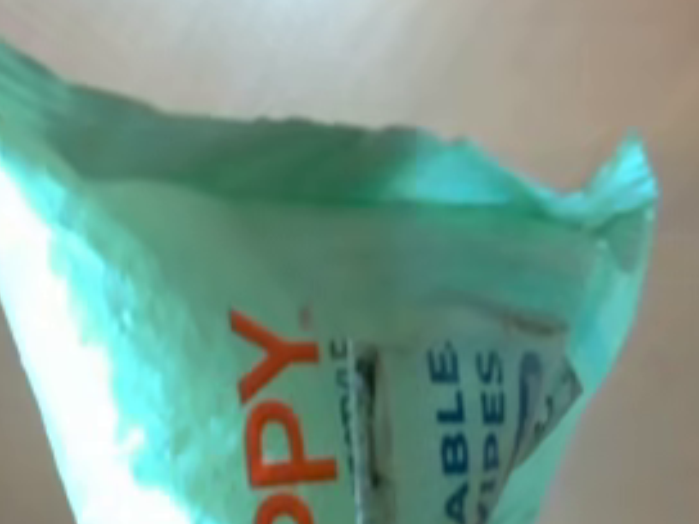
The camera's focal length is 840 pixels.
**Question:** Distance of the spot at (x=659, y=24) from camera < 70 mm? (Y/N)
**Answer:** N

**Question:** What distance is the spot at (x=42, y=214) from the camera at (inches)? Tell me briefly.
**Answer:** The distance between the lens and the spot at (x=42, y=214) is 2.5 in.

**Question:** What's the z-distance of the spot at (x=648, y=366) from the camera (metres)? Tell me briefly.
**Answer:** From the lens, the spot at (x=648, y=366) is about 0.172 m away.

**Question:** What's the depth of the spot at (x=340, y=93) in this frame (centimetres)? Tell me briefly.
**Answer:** The spot at (x=340, y=93) appears at a camera distance of 18.2 cm.

